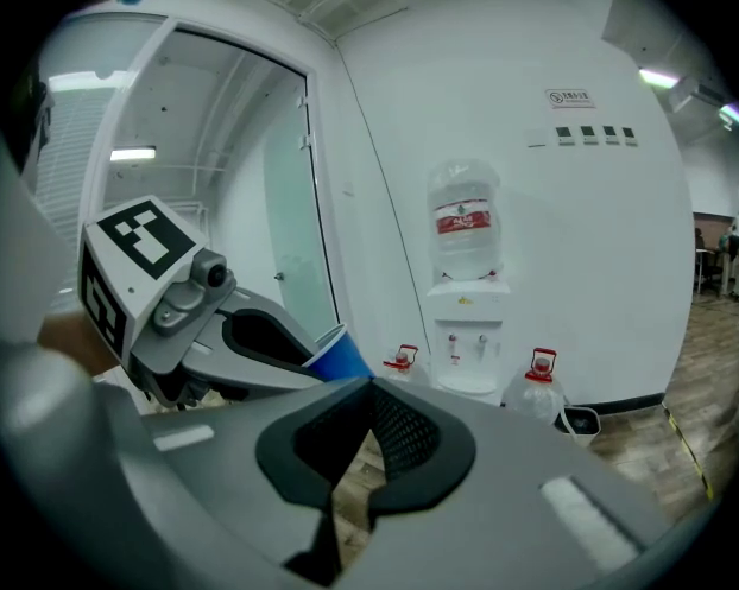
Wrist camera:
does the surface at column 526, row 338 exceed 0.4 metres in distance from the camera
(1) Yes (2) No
1
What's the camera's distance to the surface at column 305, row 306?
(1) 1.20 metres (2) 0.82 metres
1
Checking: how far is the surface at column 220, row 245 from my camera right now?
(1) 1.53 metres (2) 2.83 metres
2
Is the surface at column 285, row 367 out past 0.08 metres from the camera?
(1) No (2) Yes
2
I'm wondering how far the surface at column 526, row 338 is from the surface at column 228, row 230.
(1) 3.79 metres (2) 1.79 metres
1
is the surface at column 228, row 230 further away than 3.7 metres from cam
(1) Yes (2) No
2
